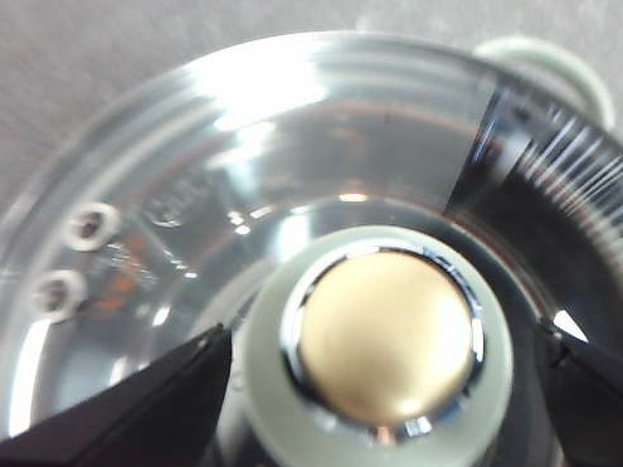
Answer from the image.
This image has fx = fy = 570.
alignment move for the knob at (380, 356)? Use m.
left: 0.000, down: 0.002
